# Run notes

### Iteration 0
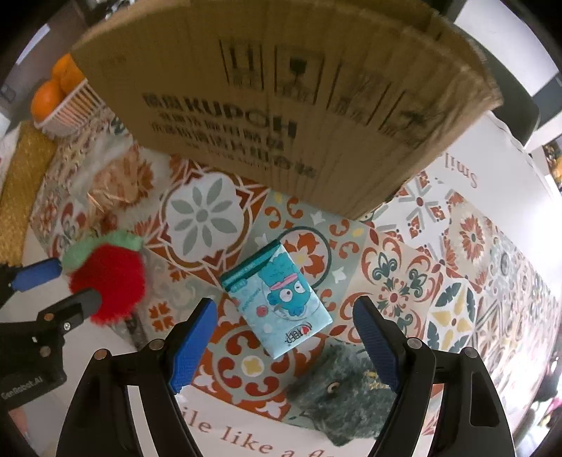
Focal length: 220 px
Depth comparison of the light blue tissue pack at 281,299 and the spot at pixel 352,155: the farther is the light blue tissue pack at 281,299.
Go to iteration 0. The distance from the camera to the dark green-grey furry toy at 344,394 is 132 millimetres.

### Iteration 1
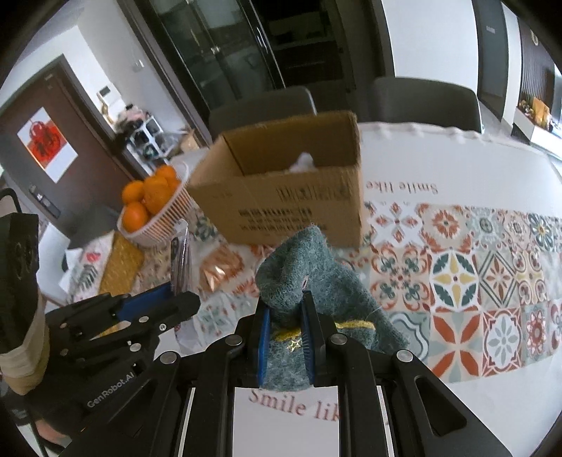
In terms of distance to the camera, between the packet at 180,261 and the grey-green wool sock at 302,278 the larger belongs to the packet.
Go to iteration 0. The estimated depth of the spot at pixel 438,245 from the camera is 178 millimetres.
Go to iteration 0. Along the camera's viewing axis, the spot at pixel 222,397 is 153 millimetres out.
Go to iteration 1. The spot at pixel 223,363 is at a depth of 64 millimetres.
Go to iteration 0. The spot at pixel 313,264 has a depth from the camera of 173 millimetres.
